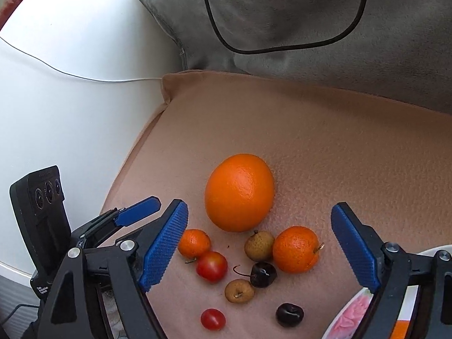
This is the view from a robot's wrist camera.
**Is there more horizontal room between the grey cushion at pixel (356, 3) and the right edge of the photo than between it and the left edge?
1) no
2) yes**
1) no

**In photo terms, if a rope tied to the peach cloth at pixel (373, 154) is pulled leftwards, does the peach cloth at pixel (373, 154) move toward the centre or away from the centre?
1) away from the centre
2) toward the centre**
2) toward the centre

